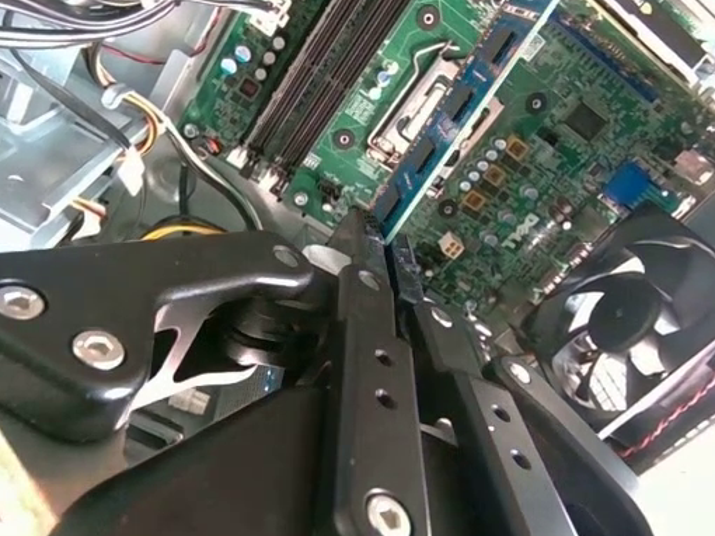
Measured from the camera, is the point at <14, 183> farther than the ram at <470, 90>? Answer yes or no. yes
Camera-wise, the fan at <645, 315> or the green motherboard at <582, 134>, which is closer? the fan
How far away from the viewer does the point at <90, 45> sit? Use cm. 25.2 centimeters
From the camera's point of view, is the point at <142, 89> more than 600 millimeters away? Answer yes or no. no
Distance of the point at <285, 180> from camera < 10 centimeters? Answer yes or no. no
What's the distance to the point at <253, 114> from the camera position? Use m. 0.301 meters
